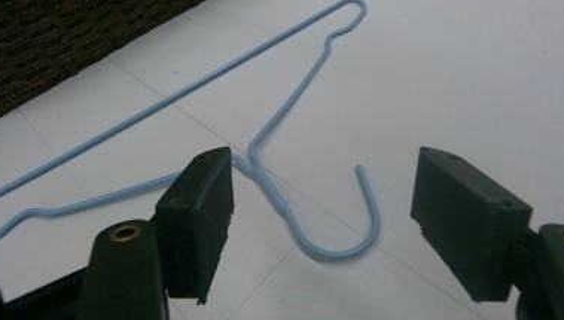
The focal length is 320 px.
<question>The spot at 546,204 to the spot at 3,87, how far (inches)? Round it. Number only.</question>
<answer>16</answer>
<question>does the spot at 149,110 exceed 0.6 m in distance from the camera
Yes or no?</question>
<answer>no</answer>
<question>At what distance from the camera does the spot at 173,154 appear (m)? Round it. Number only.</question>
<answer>0.24</answer>
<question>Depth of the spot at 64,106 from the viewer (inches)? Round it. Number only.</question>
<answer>12</answer>
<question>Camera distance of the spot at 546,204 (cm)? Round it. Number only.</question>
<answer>17</answer>
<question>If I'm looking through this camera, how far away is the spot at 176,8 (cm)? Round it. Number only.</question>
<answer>36</answer>
